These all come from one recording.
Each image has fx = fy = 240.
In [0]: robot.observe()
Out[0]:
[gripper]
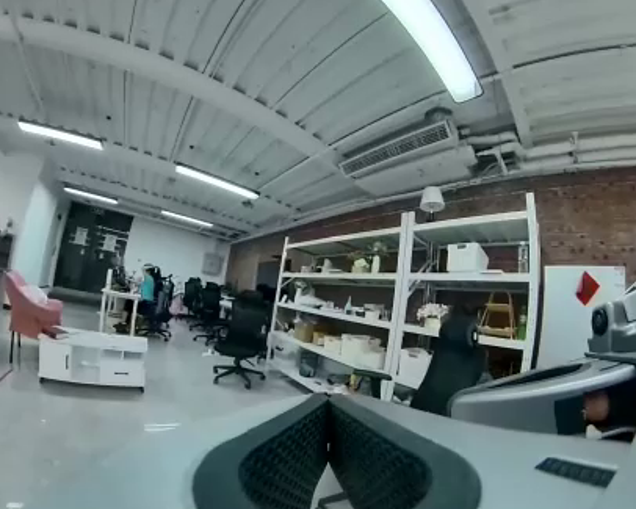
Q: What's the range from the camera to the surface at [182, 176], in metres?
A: 3.64 meters
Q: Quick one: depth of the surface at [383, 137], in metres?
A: 2.41 meters
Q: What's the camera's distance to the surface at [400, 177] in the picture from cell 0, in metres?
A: 2.53 meters
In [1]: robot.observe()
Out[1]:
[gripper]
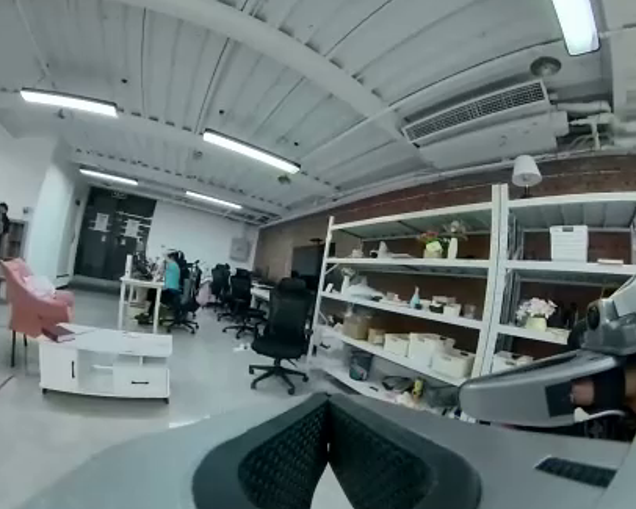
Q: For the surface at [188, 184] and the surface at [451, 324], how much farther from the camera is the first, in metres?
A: 2.67 meters
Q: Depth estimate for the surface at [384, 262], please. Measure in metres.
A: 2.23 meters
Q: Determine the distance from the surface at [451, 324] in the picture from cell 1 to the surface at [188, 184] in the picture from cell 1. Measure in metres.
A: 5.48 meters
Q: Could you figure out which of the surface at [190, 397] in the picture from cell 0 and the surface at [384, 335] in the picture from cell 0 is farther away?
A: the surface at [384, 335] in the picture from cell 0
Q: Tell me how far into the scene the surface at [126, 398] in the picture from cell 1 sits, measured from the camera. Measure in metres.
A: 1.36 meters
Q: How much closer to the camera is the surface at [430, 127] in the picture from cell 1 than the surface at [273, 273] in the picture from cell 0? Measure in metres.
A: 2.30 meters
